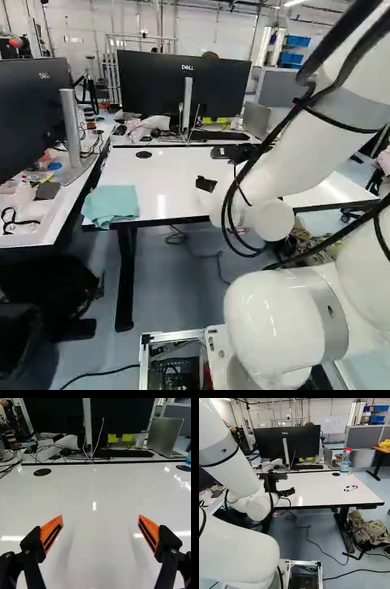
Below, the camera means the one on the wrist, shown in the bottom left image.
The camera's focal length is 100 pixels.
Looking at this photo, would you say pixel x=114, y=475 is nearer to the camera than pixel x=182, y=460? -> Yes.
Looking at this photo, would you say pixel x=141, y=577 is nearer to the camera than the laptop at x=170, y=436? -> Yes.
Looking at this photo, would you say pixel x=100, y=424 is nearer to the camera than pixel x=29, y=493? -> No.
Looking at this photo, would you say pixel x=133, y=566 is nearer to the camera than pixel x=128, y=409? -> Yes.
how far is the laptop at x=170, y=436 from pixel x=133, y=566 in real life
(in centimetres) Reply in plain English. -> Roughly 79.1 cm in a straight line.
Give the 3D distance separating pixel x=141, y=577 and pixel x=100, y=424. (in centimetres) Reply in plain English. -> The distance is about 73.5 cm.
